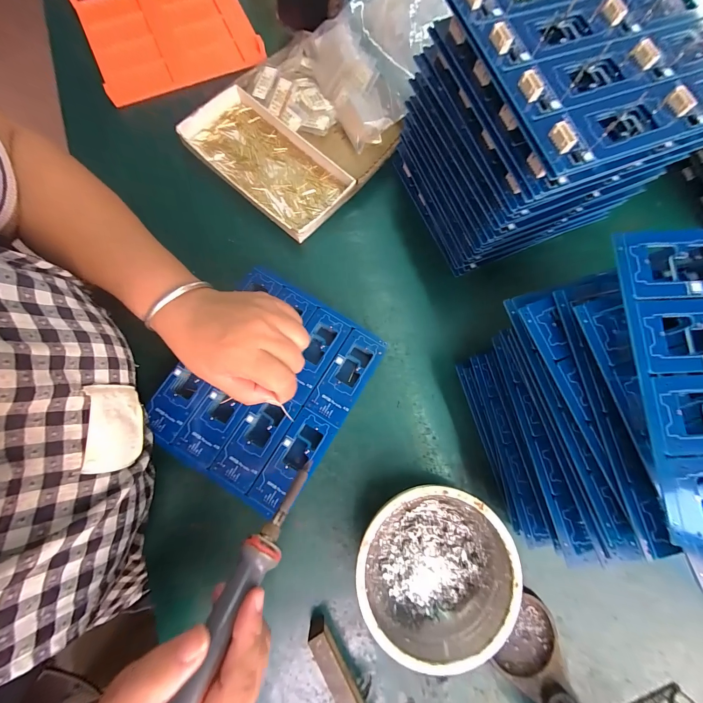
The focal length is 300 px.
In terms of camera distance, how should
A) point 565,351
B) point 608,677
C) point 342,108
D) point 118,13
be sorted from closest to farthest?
point 565,351 < point 608,677 < point 342,108 < point 118,13

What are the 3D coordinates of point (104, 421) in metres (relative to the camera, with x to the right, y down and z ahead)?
(-0.168, 0.048, 0.206)

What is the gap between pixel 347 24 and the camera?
0.344 metres

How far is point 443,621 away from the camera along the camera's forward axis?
0.257 m

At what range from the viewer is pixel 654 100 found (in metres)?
0.194

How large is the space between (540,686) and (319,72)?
2.153ft

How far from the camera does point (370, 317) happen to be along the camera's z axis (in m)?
0.326

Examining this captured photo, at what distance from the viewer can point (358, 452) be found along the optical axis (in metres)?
0.298

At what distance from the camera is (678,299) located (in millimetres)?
165

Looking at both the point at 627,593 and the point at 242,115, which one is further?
the point at 242,115

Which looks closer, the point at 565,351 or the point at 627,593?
the point at 565,351

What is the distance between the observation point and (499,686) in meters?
0.261

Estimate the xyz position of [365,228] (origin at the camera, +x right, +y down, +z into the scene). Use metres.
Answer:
(0.016, -0.143, 0.351)

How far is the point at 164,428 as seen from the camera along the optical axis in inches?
10.85

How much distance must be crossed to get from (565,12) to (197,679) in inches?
18.48

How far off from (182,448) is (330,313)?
18.4 cm

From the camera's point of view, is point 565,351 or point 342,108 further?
point 342,108

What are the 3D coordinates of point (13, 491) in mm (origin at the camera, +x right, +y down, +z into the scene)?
(-189, 78, 170)

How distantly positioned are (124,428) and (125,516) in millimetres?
61

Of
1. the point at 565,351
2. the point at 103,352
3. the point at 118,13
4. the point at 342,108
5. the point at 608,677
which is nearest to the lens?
the point at 565,351

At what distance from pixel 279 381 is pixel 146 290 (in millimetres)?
123

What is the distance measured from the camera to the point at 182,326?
0.226 meters

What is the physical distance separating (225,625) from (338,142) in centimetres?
45.8
